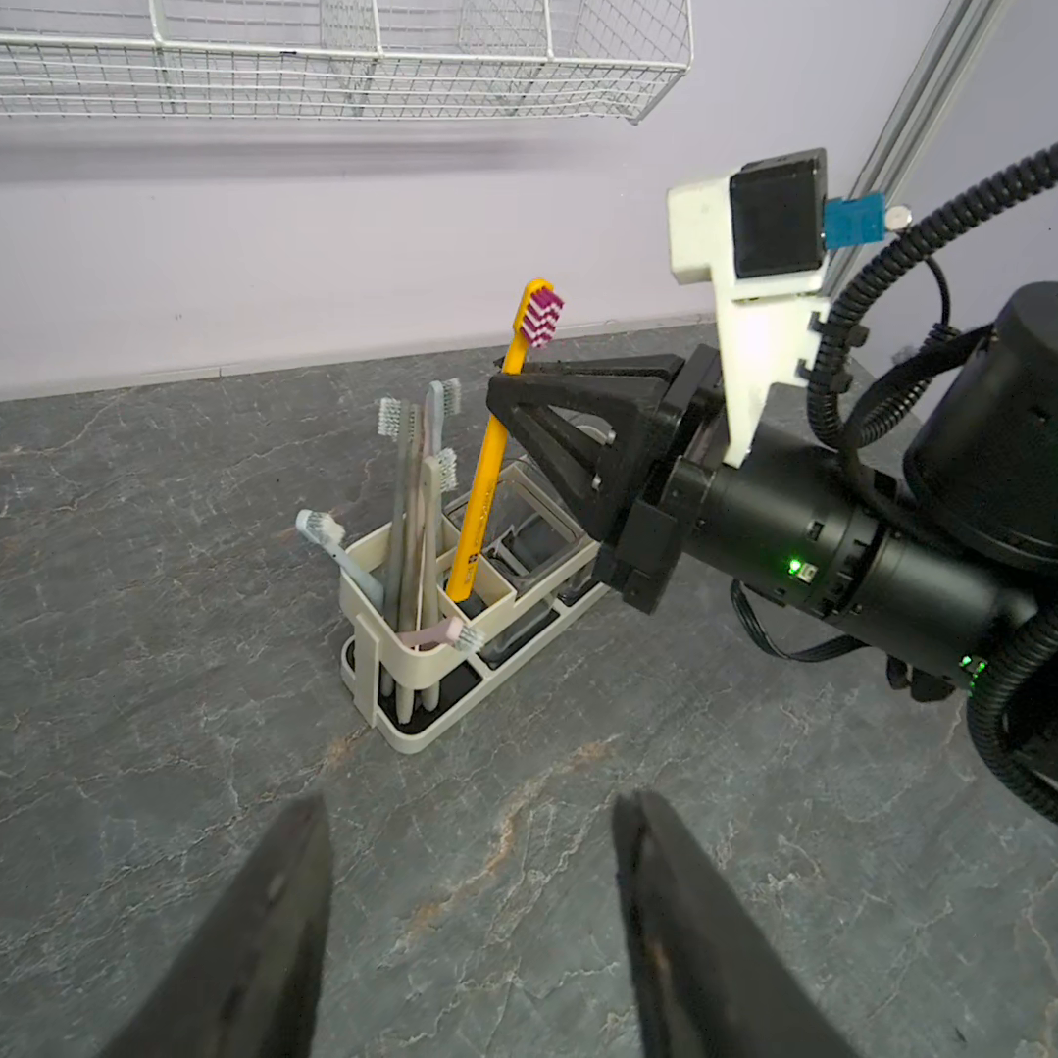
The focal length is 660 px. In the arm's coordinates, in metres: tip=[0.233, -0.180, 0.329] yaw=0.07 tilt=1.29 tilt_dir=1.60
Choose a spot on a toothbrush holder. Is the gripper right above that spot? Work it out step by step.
Toothbrush holder: at (432, 669)
Going straight down, the gripper lands: below the image
Error right in the image ≈ 0.016 m
Error up in the image ≈ 0.151 m
Image right, in the arm's axes = (cos(yaw), sin(yaw)) = (cos(0.07), sin(0.07)) = (0.998, 0.070)
Image up, in the arm's axes = (-sin(yaw), cos(yaw)) = (-0.070, 0.998)
Move = error right * image right + error up * image up = 0.016 * (0.998, 0.070) + 0.151 * (-0.070, 0.998) = (0.005, 0.152) m
New position = tip + move = (0.233, -0.180) + (0.005, 0.152) = (0.238, -0.028) m
Distance to move = sqrt(0.005^2 + 0.152^2) = 0.152 m
Lined up (within 0.02 m)? 0.152 >= 0.02, so no
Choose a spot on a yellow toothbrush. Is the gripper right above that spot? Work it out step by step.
Yellow toothbrush: at (488, 462)
Going straight down, the gripper lands: below the image
Error right in the image ≈ 0.029 m
Error up in the image ≈ 0.194 m
Image right, in the arm's axes = (cos(yaw), sin(yaw)) = (cos(0.07), sin(0.07)) = (0.998, 0.070)
Image up, in the arm's axes = (-sin(yaw), cos(yaw)) = (-0.070, 0.998)
Move = error right * image right + error up * image up = 0.029 * (0.998, 0.070) + 0.194 * (-0.070, 0.998) = (0.015, 0.196) m
New position = tip + move = (0.233, -0.180) + (0.015, 0.196) = (0.248, 0.016) m
Distance to move = sqrt(0.015^2 + 0.196^2) = 0.197 m
Lined up (within 0.02 m)? 0.197 >= 0.02, so no
